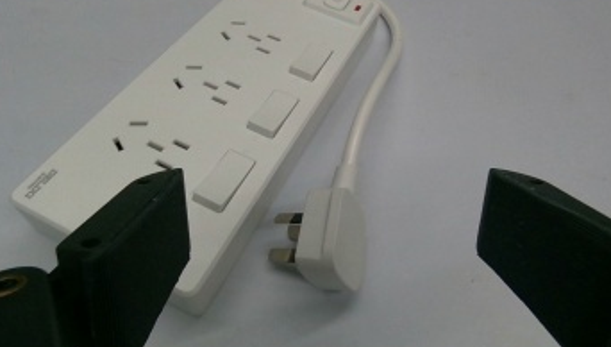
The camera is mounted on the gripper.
**What's the difference between how far the spot at (97, 183) is and how far the spot at (72, 297) is from the camera? Reply in plain English.**
Taking the spot at (72, 297) as the reference, the spot at (97, 183) is farther away by 9.2cm.

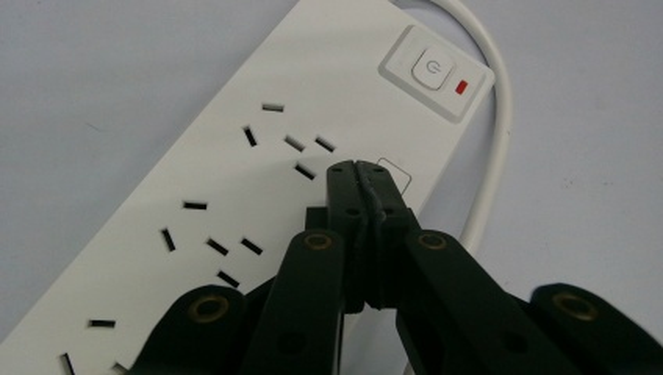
**What's the difference between how far the spot at (155, 16) is and how far the spot at (302, 60) is from the camera? Reply in plain English.**
Taking the spot at (302, 60) as the reference, the spot at (155, 16) is farther away by 2.1cm.

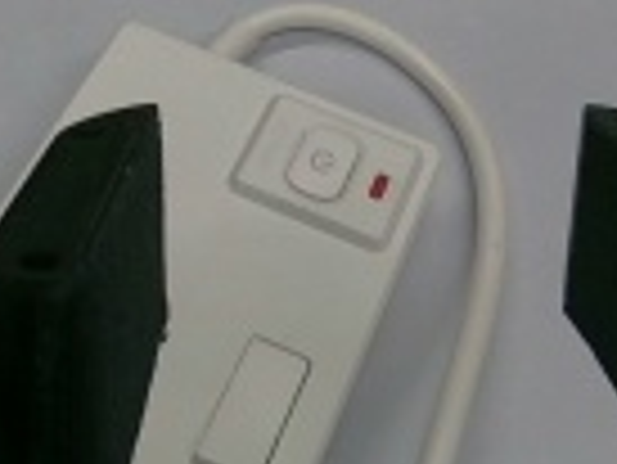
**What's the difference between how far the spot at (565, 92) is and how far the spot at (29, 290) is from the camera? Reply in plain English.**
Taking the spot at (29, 290) as the reference, the spot at (565, 92) is farther away by 19.5cm.

